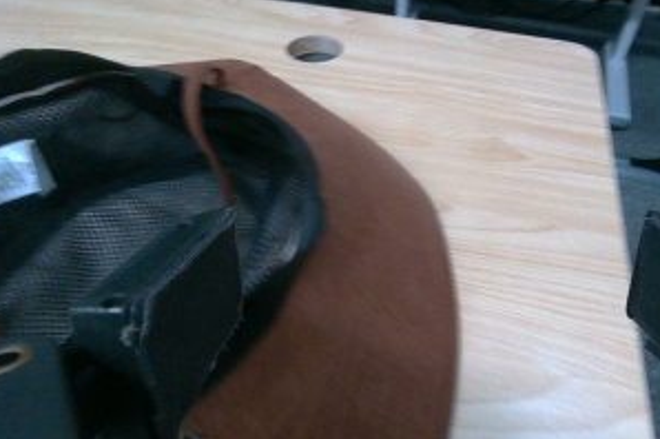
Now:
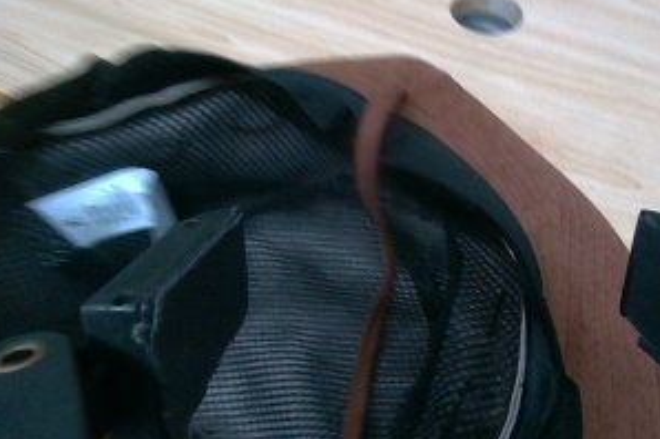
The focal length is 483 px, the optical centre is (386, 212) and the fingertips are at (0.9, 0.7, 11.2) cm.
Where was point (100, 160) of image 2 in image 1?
out of view
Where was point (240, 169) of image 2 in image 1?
[109, 150]
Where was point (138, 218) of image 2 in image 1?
[22, 185]
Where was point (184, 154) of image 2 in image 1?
[61, 137]
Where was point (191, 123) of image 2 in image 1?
[65, 112]
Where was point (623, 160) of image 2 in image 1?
[417, 130]
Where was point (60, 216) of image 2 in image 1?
out of view
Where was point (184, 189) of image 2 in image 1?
[62, 165]
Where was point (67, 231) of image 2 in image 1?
out of view
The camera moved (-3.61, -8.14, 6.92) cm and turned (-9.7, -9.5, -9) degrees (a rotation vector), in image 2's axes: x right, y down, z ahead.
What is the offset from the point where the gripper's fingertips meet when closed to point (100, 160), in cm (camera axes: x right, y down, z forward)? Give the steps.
In image 1: out of view, so can't triangulate
Depth ≈ 18.1 cm
Right of the camera = (x − centre x) × depth ÷ focal length = (100 − 386) × 18.1 ÷ 483 = -10.7 cm
Down from the camera = (y − centre y) × depth ÷ focal length = (160 − 212) × 18.1 ÷ 483 = -1.9 cm
Offset = (right, down, depth) − fingertips = (-10.7, -1.9, 18.1) − (0.9, 0.7, 11.2) = (-11.6, -2.6, 6.9) cm
Between the fingers? no
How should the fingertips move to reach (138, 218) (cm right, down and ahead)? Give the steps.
In image 1: (22, 185)
Lens distortion: small
Without the rotation = (22, 185) rotated by (9.7, 9.5, 9) degrees = (139, 61)
Disparity in y = 61 − 218 = -157 px
Pixels from centre = 61 − 212 = -151 px
Depth = (focal length × move down − pixels from centre × move ahead) ÷ disparity = (483 × (-8.14) − (-151) × 6.92) ÷ (-157) = (-3931.62 − (-1044.92)) ÷ (-157) = -2886.7 ÷ (-157) = 18.4 cm
Right of the camera = (x − centre x) × depth ÷ focal length = (138 − 386) × 18.4 ÷ 483 = -9.4 cm
Down from the camera = (y − centre y) × depth ÷ focal length = (218 − 212) × 18.4 ÷ 483 = 0.2 cm
Offset = (right, down, depth) − fingertips = (-9.4, 0.2, 18.4) − (0.9, 0.7, 11.2) = (-10.3, -0.5, 7.2) cm
Between the fingers? no
